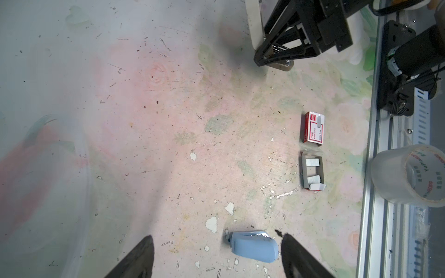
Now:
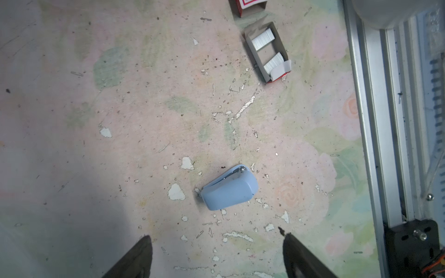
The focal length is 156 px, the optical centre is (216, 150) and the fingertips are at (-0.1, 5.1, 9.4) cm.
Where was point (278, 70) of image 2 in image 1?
[315, 186]
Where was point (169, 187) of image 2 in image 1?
[209, 217]
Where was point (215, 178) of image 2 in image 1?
[243, 231]
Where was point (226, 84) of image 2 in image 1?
[279, 174]
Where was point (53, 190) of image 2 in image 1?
[137, 170]
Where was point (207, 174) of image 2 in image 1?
[239, 224]
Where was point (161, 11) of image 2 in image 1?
[261, 114]
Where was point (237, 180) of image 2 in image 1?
[267, 242]
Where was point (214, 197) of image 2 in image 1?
[244, 244]
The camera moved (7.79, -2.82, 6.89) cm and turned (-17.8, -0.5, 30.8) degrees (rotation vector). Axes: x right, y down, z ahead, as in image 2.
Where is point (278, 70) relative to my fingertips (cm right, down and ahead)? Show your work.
Match in image 1: (315, 186)
Lens distortion: small
With the camera's turn undone = (315, 186) rotated by (17.8, 0.5, -30.8) degrees = (311, 81)
Parallax in x = 311 - 278 = 33 px
Pixels from centre = 311 - 216 = 95 px
Depth = (focal length * move right - pixels from centre * move ahead) / parallax = (156 * 7.79 - 95 * 6.89) / 33 = (1215.24 - 654.55) / 33 = 560.69 / 33 = 17.0 cm
Right of the camera ≈ 6.8 cm
Down from the camera ≈ -8.2 cm
From the fingertips = (right, down, depth) - fingertips = (6.8, -8.2, 17.0) - (-0.1, 5.1, 9.4) = (6.9, -13.3, 7.6) cm
Between the fingers? no
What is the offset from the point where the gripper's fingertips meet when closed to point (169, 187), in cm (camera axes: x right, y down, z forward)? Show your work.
Match in image 1: (209, 217)
Lens distortion: small
With the camera's turn undone = (209, 217) rotated by (17.8, 0.5, -30.8) degrees = (231, 161)
Parallax in x = 231 - 169 = 62 px
Pixels from centre = 231 - 216 = 15 px
Depth = (focal length * move right - pixels from centre * move ahead) / parallax = (156 * 7.79 - 15 * 6.89) / 62 = (1215.24 - 103.35) / 62 = 1111.89 / 62 = 17.9 cm
Right of the camera ≈ -5.4 cm
Down from the camera ≈ 3.9 cm
From the fingertips = (right, down, depth) - fingertips = (-5.4, 3.9, 17.9) - (-0.1, 5.1, 9.4) = (-5.3, -1.2, 8.5) cm
Between the fingers? no
